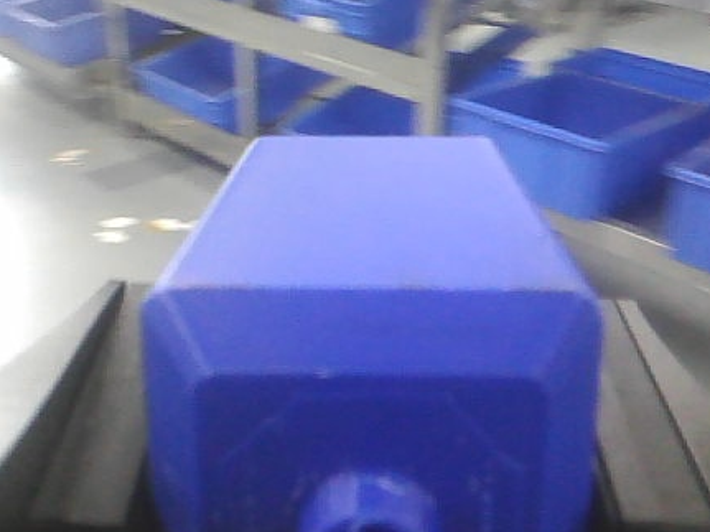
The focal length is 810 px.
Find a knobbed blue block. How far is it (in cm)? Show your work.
Location: (366, 371)
Endpoints: (145, 369), (598, 369)
Size in pixels = 598 − 145 = 453 px
True size ≈ 4.3 cm
Depth = focal length × true size / size in pixels = 810 × 4.3 / 453 = 7.7 cm
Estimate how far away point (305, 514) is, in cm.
7.6
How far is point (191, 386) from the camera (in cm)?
7.2
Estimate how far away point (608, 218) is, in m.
1.543
